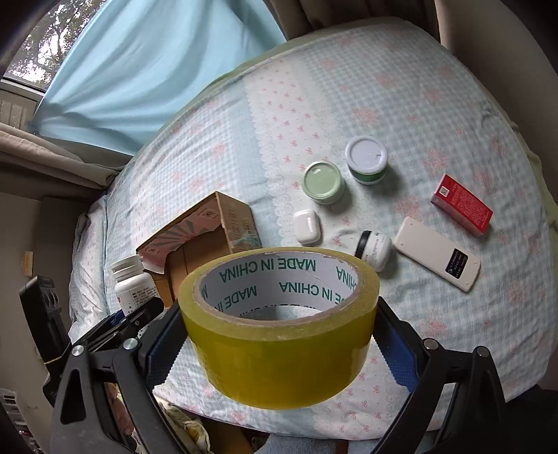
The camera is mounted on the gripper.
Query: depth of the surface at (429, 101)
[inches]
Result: 9.3
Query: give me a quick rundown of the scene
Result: A black gripper is at a big yellow roll of tape, over a bed with a pale checked and floral cover. Scattered on the bed are small jars, a red box, a white remote-like device with a dark panel, a small white case and an open cardboard box with a white bottle by it. A light blue curtain hangs near a window at the top left.
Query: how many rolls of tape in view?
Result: There is one roll of tape.
